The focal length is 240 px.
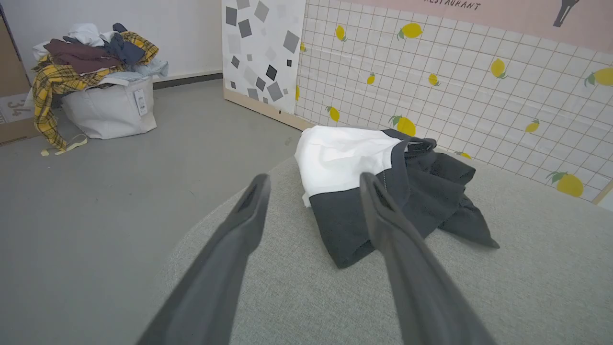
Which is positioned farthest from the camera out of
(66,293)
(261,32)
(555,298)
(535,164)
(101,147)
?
(261,32)

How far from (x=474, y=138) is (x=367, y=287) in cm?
91.0

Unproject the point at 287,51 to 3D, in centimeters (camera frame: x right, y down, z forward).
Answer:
(-8.3, -54.8, 115.3)

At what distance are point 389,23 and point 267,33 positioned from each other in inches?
23.40

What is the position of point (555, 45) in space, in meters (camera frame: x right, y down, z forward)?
(0.758, -0.352, 0.662)

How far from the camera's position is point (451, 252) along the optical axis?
249 mm

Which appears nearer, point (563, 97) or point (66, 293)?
point (66, 293)

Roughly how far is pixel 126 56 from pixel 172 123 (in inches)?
15.35

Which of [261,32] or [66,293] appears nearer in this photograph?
[66,293]

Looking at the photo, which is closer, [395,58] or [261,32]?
[395,58]

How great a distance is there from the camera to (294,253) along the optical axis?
239 mm

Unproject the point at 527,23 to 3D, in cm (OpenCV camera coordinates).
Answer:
(68.1, -42.4, 68.0)

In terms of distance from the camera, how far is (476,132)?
0.865 m

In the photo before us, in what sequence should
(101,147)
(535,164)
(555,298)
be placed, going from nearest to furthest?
(555,298) < (535,164) < (101,147)

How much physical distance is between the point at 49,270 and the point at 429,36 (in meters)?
1.342

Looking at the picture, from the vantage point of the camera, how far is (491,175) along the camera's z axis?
1.343 feet

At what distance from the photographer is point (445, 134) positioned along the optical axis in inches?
36.56

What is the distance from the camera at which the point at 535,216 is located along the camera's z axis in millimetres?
316

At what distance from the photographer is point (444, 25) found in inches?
31.29

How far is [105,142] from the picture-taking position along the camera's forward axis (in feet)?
3.403

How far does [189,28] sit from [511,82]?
1784 mm

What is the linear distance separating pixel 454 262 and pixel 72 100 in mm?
1337

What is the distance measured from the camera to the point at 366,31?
937 millimetres
